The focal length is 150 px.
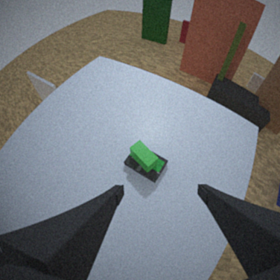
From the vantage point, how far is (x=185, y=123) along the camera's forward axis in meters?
0.47

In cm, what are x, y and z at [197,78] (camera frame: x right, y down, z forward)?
(83.3, -90.3, 200.6)

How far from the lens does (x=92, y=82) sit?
1.856 feet

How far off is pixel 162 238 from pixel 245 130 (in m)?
0.44

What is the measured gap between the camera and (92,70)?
1.994 ft

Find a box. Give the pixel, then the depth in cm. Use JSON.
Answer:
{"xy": [149, 174], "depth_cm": 36.5}

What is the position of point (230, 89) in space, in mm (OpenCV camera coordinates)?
(1072, -606, 1539)

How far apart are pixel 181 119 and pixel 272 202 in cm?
162.3

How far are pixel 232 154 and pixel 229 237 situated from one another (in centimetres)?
41.5

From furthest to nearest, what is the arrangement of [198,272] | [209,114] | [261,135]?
[261,135]
[209,114]
[198,272]

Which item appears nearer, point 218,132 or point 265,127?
point 218,132

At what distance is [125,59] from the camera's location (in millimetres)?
2229

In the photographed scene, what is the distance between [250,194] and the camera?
46.87 inches

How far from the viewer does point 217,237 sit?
0.30 metres

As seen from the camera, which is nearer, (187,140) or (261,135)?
(187,140)

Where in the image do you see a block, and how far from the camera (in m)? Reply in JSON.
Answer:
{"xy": [143, 155], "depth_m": 0.342}

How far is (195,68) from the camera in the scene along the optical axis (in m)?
1.92

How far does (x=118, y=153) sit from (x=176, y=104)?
25.5 centimetres

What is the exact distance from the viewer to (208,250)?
0.28 metres
